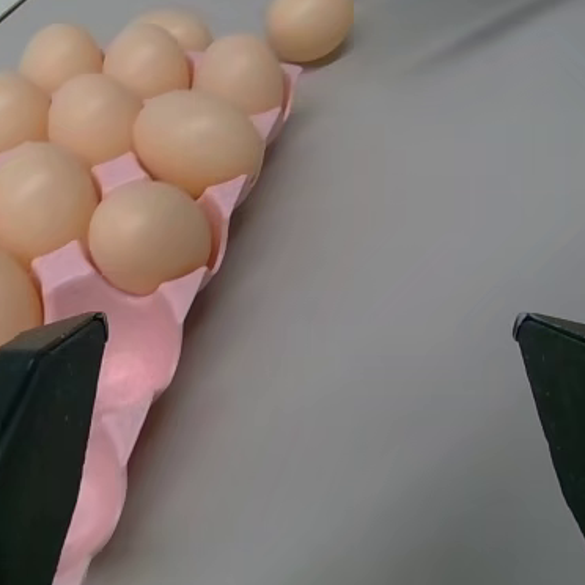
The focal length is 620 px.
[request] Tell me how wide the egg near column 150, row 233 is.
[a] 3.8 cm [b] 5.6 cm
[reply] [a]
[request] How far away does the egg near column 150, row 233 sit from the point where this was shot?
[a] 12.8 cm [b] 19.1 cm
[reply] [b]
